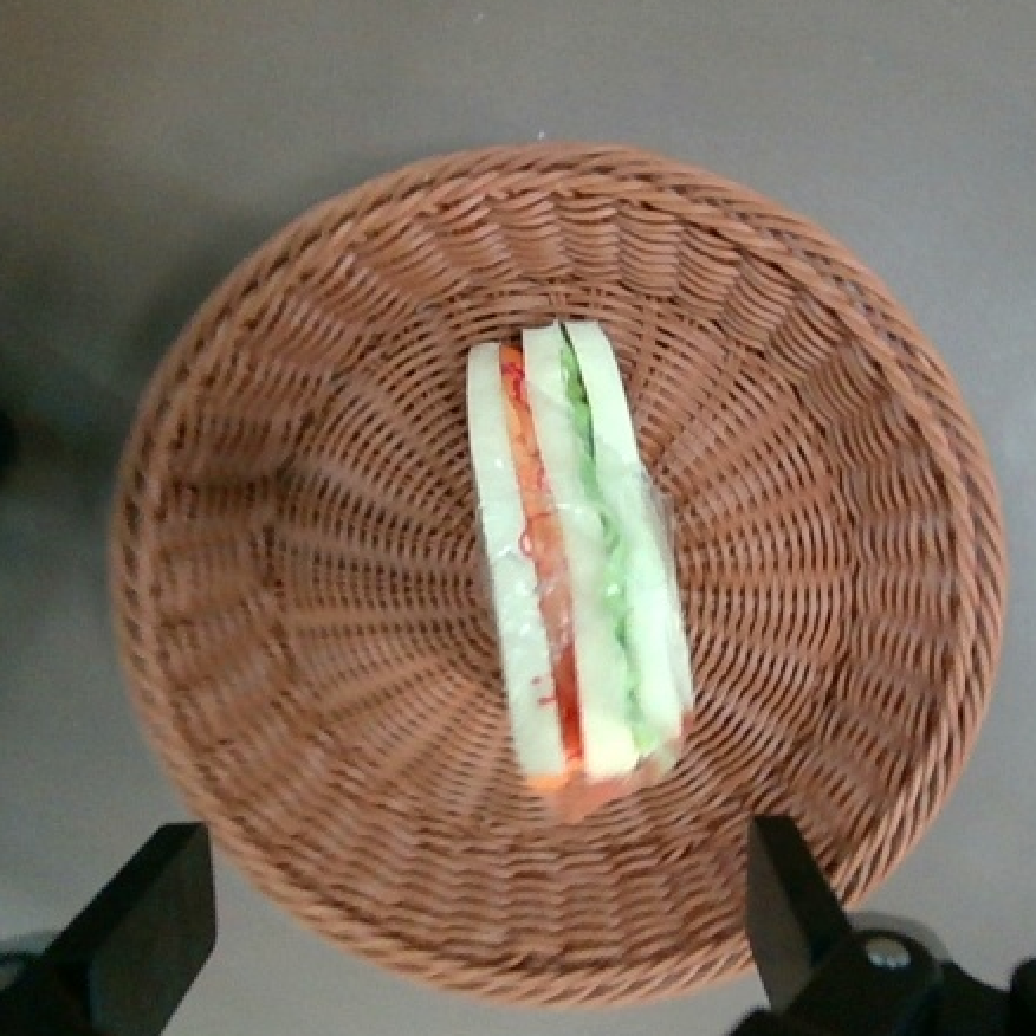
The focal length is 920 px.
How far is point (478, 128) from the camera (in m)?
0.323
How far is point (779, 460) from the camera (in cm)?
32.8
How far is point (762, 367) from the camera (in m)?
0.323
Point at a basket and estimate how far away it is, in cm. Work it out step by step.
Location: (273, 514)
Endpoints: (190, 802), (926, 342)
Apparent span = sqrt((926 - 190)^2 + (802 - 342)^2) = 868 px
Actual span: about 28.7 cm
Depth = focal length * actual span / apparent span = 920 * 28.7 / 868 = 30.4 cm
